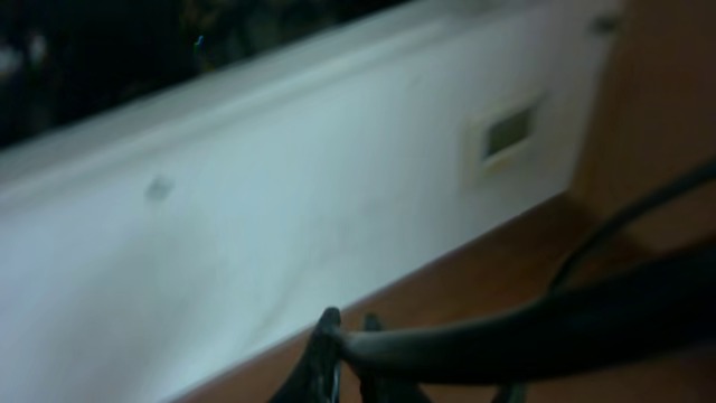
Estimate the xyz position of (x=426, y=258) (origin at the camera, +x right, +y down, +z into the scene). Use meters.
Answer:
(0.120, 0.097, 0.607)

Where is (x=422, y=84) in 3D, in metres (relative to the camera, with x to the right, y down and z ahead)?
(0.074, -0.128, 0.402)

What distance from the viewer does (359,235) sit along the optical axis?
499mm

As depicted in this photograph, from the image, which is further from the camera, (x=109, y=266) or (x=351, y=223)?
(x=351, y=223)

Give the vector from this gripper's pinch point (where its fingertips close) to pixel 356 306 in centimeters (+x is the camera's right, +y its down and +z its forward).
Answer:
(0.2, 13.8, 49.7)

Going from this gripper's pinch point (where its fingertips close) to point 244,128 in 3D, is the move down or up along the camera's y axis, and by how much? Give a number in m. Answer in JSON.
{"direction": "up", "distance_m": 0.103}

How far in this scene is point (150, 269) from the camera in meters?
0.38

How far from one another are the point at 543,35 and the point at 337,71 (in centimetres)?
26.7

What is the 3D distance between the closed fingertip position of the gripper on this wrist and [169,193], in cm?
30.9

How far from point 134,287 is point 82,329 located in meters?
0.07

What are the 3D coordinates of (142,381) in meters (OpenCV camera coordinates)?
(-0.280, 0.239, 0.474)

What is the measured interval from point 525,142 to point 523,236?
18.2 centimetres

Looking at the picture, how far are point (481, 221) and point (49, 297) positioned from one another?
0.58m

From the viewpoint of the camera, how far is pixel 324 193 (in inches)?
16.86

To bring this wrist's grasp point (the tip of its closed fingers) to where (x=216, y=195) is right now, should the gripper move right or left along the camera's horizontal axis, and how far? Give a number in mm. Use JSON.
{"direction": "left", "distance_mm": 141}

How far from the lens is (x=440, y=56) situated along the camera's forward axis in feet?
1.29

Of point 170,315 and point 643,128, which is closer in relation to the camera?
point 170,315

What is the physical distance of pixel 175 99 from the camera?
338mm

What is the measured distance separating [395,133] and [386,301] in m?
0.29

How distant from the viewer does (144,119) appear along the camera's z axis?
1.077 ft

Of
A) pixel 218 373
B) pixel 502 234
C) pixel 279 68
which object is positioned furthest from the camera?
pixel 502 234

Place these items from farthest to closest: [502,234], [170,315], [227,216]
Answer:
1. [502,234]
2. [170,315]
3. [227,216]

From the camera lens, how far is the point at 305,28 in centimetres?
37.0

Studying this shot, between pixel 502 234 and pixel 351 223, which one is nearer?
pixel 351 223

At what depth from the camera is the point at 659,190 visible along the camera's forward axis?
19.63 inches

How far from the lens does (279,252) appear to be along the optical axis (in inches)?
17.76

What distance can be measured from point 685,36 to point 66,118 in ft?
2.12
